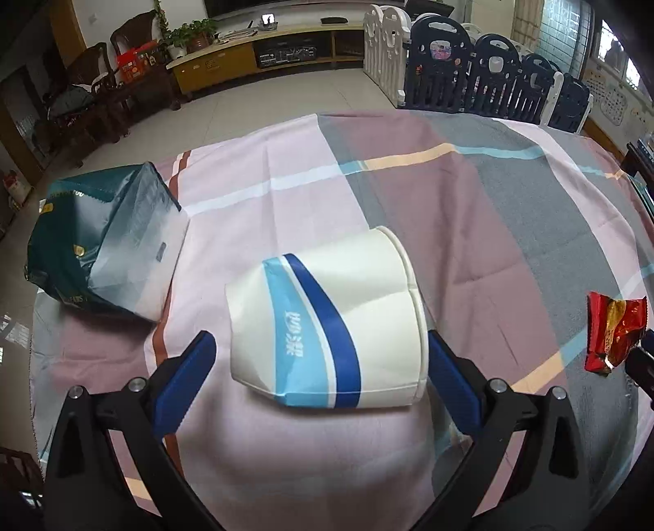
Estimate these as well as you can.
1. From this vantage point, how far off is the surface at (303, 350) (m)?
0.097 meters
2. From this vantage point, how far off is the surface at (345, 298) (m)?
0.106 meters
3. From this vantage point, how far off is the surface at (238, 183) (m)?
0.196 meters
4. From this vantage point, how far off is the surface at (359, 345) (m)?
0.098 meters
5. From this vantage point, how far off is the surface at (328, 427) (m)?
0.106 meters
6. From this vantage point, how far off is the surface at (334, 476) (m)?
0.092 meters
